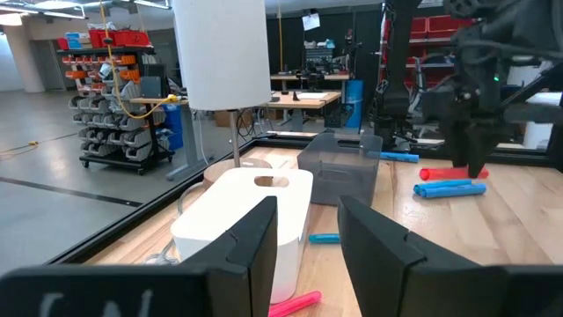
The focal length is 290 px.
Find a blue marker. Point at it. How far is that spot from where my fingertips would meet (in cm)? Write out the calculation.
Where the fingertips would meet: at (310, 210), depth: about 11.0 cm
Blue marker: at (468, 189), depth: about 51.1 cm
Forward = object depth - fingertip depth = 51.1 - 11.0 = 40.1 cm
Right of the fingertips: about 32.4 cm
Down from the fingertips: about 3.3 cm
Straight-line distance = sqrt(forward^2 + right^2 + down^2) = sqrt(40.1^2 + 32.4^2 + 3.3^2) = 51.7 cm
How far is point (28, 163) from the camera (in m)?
3.367
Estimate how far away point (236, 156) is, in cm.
58.8
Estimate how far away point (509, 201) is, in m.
0.492
